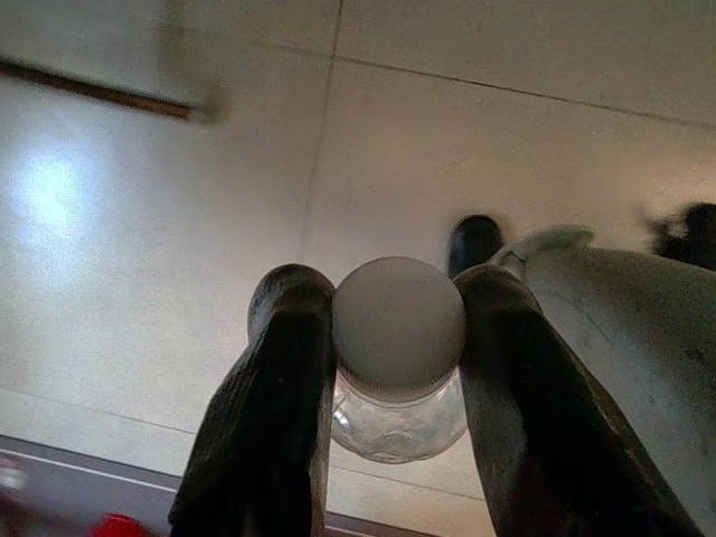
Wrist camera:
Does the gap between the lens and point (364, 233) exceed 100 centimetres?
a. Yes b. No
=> b. No
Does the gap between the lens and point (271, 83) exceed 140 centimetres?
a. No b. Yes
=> a. No
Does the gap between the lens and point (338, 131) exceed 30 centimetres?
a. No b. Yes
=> b. Yes
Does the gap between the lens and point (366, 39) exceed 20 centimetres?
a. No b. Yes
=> b. Yes
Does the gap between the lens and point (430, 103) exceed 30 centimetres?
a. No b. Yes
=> b. Yes
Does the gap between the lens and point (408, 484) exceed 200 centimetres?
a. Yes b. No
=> b. No
